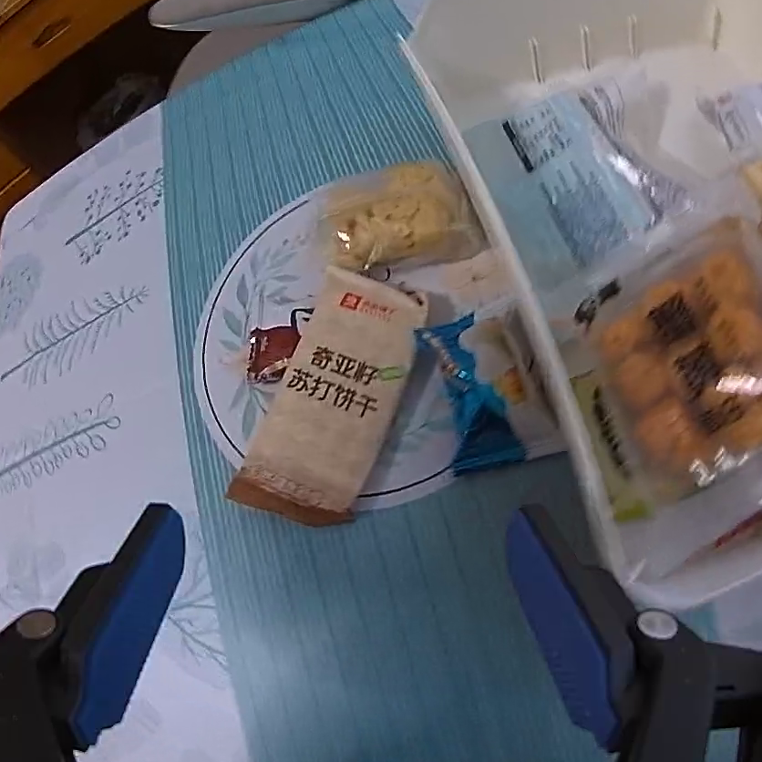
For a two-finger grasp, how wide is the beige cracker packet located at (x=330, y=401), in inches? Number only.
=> 2.3
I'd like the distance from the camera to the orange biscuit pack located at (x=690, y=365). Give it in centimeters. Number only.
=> 17.2
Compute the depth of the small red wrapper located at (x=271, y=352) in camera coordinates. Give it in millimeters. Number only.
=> 298
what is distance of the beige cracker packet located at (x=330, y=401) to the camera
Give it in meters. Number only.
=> 0.270
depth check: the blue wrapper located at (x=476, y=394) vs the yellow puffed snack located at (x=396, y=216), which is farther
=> yellow puffed snack
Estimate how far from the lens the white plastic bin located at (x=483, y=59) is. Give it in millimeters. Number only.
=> 305
